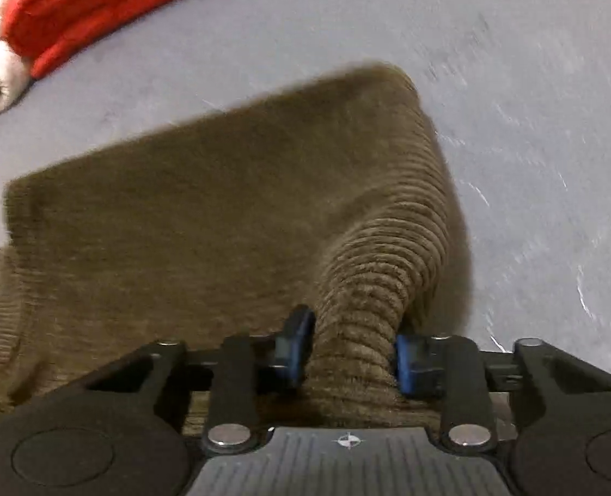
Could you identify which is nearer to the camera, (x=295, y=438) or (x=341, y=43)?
(x=295, y=438)

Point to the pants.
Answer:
(354, 291)

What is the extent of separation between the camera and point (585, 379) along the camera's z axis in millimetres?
64

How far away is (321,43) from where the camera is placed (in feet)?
1.297

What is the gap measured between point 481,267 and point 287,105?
0.135 meters

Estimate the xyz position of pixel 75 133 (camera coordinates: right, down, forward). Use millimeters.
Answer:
(-350, -162, 517)

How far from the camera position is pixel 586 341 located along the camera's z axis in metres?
0.161

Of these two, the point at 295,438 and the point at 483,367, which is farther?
the point at 483,367

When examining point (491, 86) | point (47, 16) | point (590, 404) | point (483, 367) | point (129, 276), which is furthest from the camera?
point (47, 16)

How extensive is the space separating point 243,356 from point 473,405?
0.049 meters

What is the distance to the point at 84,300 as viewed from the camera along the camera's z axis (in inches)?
8.54

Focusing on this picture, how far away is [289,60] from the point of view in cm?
39.5

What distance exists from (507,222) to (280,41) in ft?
1.143

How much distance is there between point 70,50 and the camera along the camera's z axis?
80.0cm

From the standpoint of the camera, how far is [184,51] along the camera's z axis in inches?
20.58

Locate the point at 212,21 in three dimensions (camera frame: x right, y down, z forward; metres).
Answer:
(-0.157, -0.354, 0.557)

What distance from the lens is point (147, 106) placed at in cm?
46.1

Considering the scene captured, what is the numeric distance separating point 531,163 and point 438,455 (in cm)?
23.0
